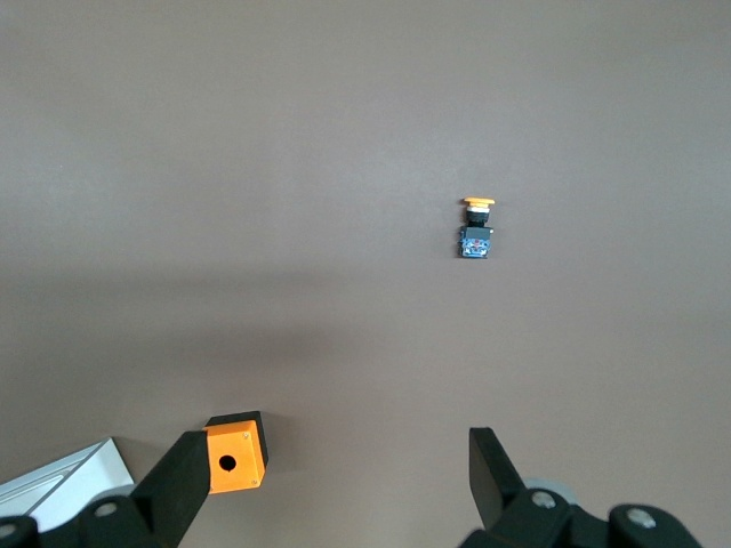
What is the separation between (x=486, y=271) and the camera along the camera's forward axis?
59.5 cm

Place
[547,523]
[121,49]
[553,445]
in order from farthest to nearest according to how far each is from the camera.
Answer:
[553,445]
[121,49]
[547,523]

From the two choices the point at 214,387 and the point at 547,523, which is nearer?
the point at 547,523

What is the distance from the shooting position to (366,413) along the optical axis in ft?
2.02

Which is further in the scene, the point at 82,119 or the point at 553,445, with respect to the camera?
the point at 553,445

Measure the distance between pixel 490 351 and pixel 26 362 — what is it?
0.63 meters

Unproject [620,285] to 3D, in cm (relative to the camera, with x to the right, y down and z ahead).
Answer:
(34.5, 1.4, 60.0)

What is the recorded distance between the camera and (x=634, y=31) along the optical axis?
56.0 cm

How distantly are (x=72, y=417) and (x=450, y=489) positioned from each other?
0.54m

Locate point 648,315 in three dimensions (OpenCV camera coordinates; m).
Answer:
(0.387, 0.055, 0.606)

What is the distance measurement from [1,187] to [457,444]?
70.1 cm

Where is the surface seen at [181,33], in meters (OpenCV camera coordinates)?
(-0.235, -0.305, 0.551)

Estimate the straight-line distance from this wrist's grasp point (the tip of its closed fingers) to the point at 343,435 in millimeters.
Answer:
484

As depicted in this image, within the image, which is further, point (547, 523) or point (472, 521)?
point (472, 521)

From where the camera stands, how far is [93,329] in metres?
0.59

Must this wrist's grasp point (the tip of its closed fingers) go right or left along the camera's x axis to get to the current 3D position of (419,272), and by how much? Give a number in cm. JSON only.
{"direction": "right", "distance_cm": 8.0}

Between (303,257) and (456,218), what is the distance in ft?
0.69

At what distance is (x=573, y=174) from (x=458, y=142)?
15.9 cm

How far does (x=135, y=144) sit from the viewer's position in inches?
22.29

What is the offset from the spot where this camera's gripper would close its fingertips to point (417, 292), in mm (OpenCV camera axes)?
(77, -37, 433)

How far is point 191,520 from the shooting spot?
0.14m

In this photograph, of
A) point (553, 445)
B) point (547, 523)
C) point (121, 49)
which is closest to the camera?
point (547, 523)

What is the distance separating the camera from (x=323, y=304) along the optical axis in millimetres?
596

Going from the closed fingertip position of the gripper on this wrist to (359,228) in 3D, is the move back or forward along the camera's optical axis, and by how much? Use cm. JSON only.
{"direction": "forward", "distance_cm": 42.1}

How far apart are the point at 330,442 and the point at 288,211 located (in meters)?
0.33

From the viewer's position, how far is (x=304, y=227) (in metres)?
0.58

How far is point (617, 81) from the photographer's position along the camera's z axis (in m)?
0.57
